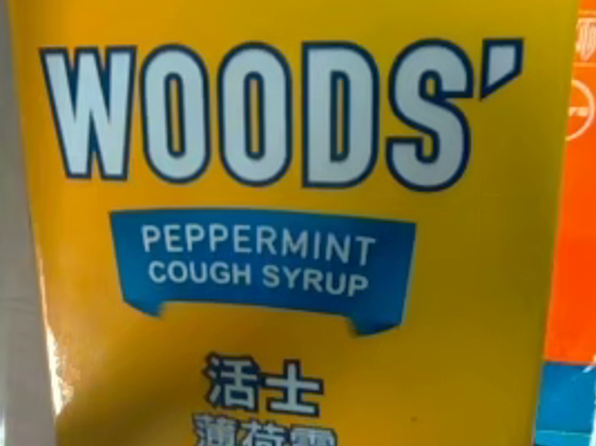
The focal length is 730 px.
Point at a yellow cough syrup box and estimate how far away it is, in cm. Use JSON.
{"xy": [298, 76], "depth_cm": 6.9}
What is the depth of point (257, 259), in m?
0.075
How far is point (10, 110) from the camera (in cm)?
17.5
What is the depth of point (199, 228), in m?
0.076
